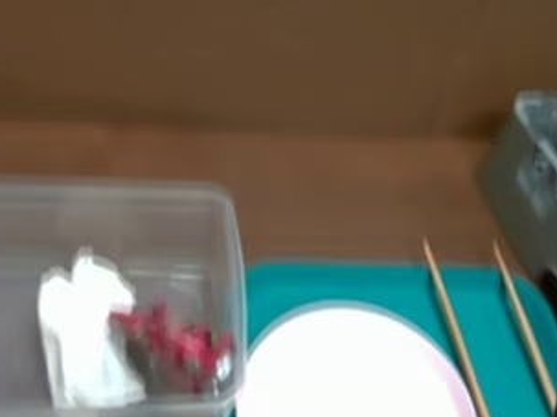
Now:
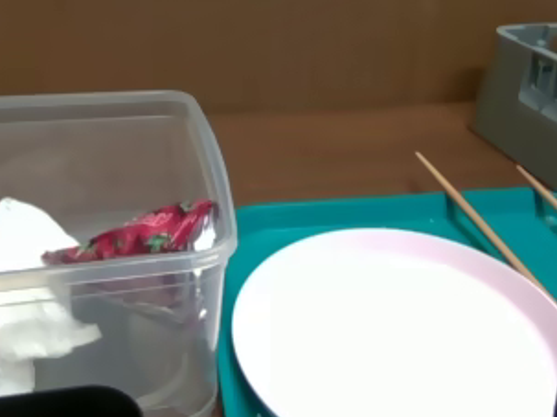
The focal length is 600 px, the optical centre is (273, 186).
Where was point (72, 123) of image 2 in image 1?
[135, 208]
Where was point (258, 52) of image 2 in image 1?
[297, 84]
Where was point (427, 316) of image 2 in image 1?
[380, 393]
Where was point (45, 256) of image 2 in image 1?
[109, 316]
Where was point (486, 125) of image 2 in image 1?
[486, 180]
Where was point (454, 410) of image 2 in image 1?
out of view
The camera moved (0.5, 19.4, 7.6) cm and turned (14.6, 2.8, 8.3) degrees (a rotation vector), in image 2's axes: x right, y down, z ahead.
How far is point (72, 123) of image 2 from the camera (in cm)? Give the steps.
Same point in image 1: (135, 208)
Lens distortion: small
Corrected for the turn = (135, 208) rotated by (-14.6, -2.8, -8.3) degrees = (113, 390)
Disparity in y = 390 - 123 = 267 px
Pixels from centre = 390 - 186 = 204 px
Depth = (focal length * move down - pixels from centre * move ahead) / disparity = (600 * 19.4 - 204 * 7.6) / 267 = (11640 - 1550.4) / 267 = 10089.6 / 267 = 37.8 cm
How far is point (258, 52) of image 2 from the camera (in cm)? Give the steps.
Same point in image 1: (297, 84)
Lens distortion: small
Corrected for the turn = (297, 84) rotated by (-14.6, -2.8, -8.3) degrees = (264, 237)
Disparity in y = 237 - 52 = 185 px
Pixels from centre = 237 - 186 = 51 px
Depth = (focal length * move down - pixels from centre * move ahead) / disparity = (600 * 19.4 - 51 * 7.6) / 185 = (11640 - 387.6) / 185 = 11252.4 / 185 = 60.8 cm
